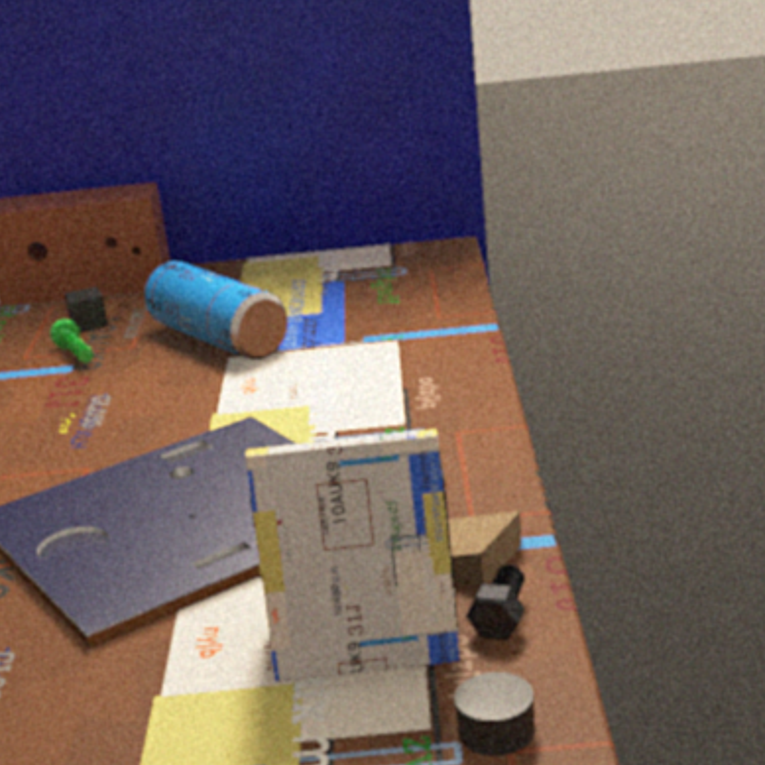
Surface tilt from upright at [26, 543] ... 89 degrees
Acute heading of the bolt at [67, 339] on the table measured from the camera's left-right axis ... 62 degrees
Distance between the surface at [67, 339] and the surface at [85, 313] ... 0.05 metres
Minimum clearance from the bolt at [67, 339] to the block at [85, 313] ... 0.02 metres
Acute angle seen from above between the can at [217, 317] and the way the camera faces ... 38 degrees
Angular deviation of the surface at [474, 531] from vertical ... 73 degrees
